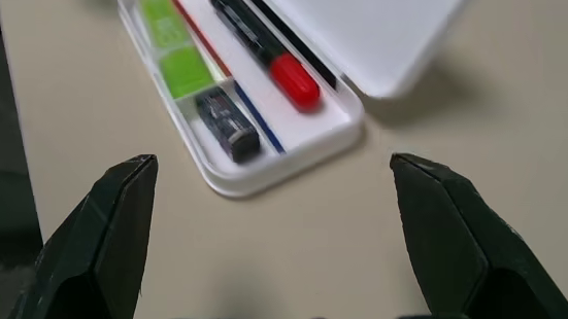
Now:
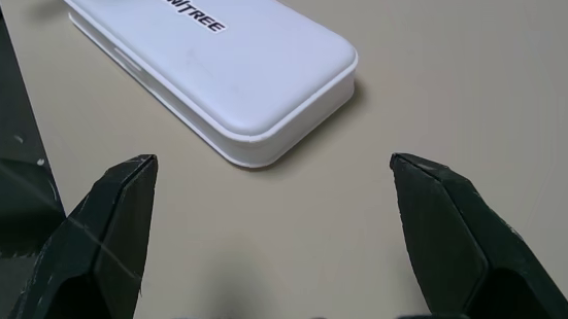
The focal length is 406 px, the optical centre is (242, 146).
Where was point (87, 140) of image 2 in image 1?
[77, 164]
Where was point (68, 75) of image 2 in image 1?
[65, 97]
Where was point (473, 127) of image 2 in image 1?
[466, 162]
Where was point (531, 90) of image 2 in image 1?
[530, 124]
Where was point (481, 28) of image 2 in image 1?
[482, 57]
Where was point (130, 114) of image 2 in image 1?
[121, 139]
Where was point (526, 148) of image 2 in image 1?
[520, 187]
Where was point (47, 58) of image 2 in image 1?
[47, 78]
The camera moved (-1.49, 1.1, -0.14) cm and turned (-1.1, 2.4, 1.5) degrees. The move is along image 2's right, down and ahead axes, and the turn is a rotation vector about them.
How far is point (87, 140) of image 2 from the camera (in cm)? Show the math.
In image 1: (77, 164)
Lens distortion: small
Corrected for the turn = (77, 164) rotated by (1.1, -2.4, -1.5) degrees = (57, 161)
Shift in x = 57 - 87 = -30 px
Pixels from centre = 57 - 242 = -185 px
Depth = (focal length × move right - pixels from centre × move ahead) / shift = (406 × (-1.49) - (-185) × (-0.14)) / (-30) = (-604.94 - 25.9) / (-30) = -630.84 / (-30) = 21.0 cm
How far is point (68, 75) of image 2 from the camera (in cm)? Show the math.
In image 1: (65, 97)
Lens distortion: small
Corrected for the turn = (65, 97) rotated by (1.1, -2.4, -1.5) degrees = (43, 93)
Shift in x = 43 - 68 = -25 px
Pixels from centre = 43 - 242 = -199 px
Depth = (focal length × move right - pixels from centre × move ahead) / shift = (406 × (-1.49) - (-199) × (-0.14)) / (-25) = (-604.94 - 27.86) / (-25) = -632.8 / (-25) = 25.3 cm
